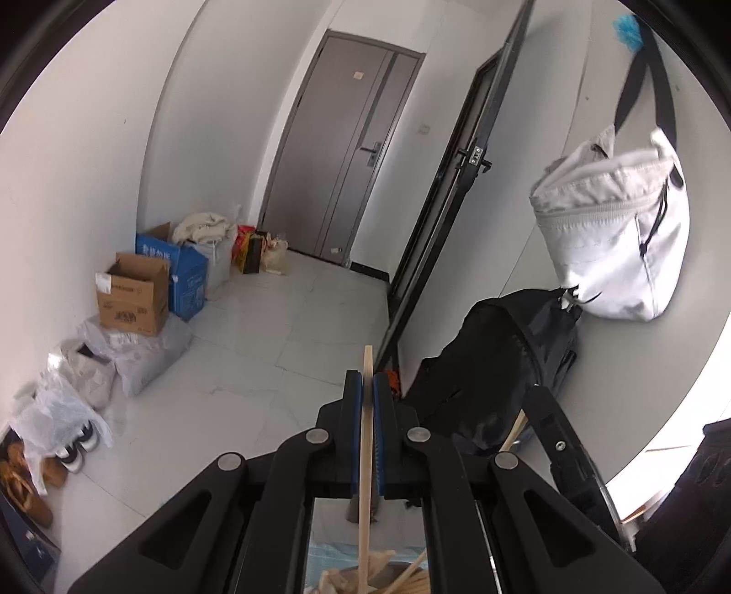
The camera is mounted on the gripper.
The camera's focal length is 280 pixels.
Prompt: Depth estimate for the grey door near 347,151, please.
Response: approx. 192 cm

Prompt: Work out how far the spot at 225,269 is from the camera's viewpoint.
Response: approx. 134 cm

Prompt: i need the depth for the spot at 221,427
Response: approx. 75 cm

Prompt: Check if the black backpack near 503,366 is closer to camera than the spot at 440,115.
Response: yes

